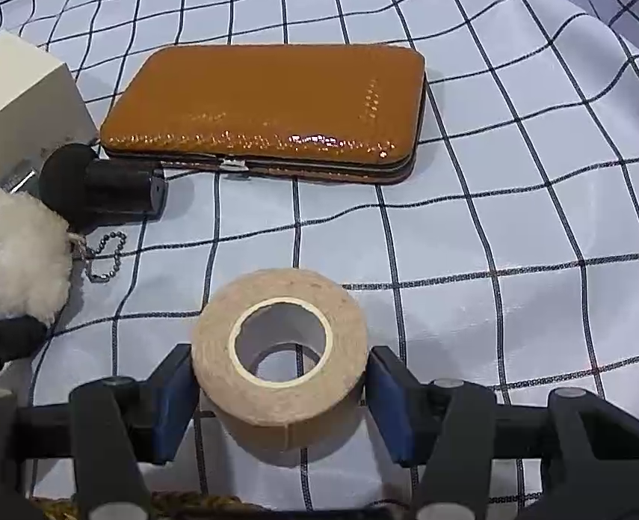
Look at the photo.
Input: Who is nearer to the camera, point (291, 320) or point (179, 333)?
Output: point (291, 320)
Input: Which one is less deep in the scene, point (138, 81) or point (68, 287)?
Output: point (68, 287)
Input: Okay, how far behind point (563, 433) does point (9, 1) sit?
Output: 0.300m
Input: More than 0.1m between the camera and point (128, 347)?
Output: yes
Input: Next, the distance between point (291, 320) and point (9, 1).
Output: 0.409m
